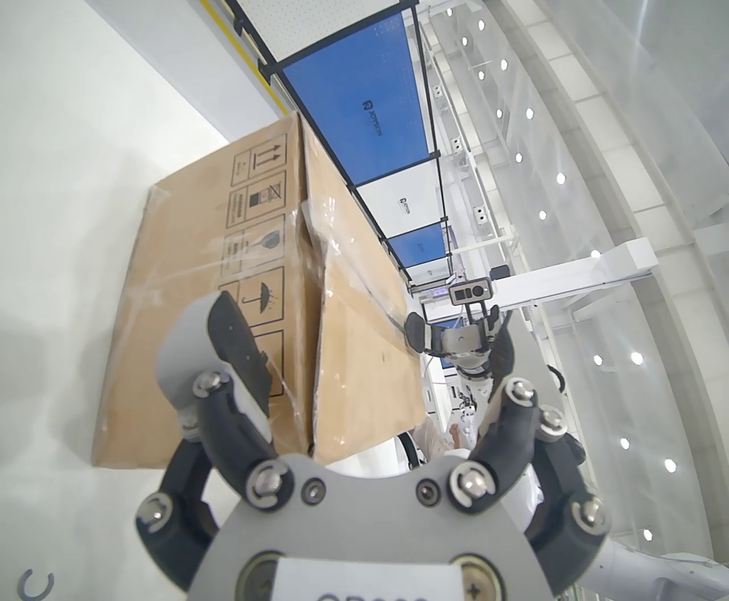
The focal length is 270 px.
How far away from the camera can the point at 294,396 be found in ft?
0.41

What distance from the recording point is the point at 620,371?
528.7 centimetres

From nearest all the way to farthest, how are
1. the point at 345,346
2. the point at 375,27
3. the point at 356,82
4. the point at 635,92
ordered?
the point at 345,346
the point at 375,27
the point at 356,82
the point at 635,92

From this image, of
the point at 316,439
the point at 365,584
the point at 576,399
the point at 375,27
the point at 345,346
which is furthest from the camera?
the point at 576,399

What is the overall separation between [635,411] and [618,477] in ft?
5.55

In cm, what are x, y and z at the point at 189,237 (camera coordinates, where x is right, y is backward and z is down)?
(-13.3, -19.5, -4.7)

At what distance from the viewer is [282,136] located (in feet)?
0.65

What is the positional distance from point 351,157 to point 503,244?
489.3 centimetres

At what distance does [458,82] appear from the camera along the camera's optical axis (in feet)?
20.87

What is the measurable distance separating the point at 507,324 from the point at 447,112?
23.995ft

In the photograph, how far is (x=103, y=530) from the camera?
0.15 m

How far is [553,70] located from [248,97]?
6.26 metres

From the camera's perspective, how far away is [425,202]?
3.77 meters

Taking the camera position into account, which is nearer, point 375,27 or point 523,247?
point 375,27

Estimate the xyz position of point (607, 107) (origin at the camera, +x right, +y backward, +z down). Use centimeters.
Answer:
(434.3, -456.4, -357.3)

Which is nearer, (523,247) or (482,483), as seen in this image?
(482,483)

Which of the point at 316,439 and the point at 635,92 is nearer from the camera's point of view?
the point at 316,439

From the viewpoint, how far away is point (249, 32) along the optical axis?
165.5 cm

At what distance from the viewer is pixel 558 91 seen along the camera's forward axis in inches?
194.33

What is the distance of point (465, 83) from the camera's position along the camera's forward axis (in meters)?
6.37

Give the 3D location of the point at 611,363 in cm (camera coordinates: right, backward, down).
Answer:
(507.3, -549.5, 132.2)

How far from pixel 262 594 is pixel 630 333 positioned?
23.112 ft

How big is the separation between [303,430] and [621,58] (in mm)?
7075
